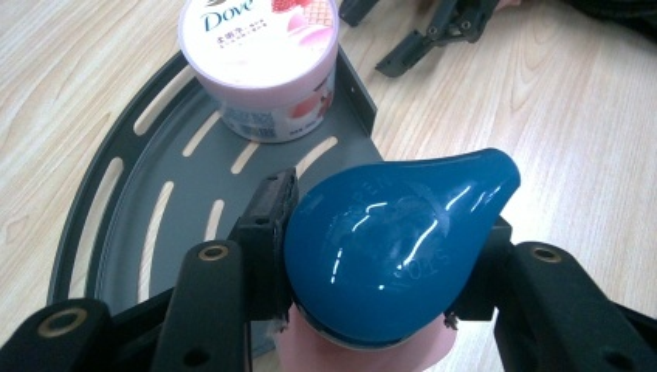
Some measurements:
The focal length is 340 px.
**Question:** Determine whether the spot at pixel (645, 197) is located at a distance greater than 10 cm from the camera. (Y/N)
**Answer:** Y

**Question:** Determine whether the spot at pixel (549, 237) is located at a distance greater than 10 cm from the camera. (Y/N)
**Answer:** Y

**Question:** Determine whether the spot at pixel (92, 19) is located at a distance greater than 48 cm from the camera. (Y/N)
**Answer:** N

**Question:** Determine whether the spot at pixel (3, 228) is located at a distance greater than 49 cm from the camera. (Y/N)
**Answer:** N

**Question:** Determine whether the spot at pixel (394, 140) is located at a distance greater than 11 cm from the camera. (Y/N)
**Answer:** Y

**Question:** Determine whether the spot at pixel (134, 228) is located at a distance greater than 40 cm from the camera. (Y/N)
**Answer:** N

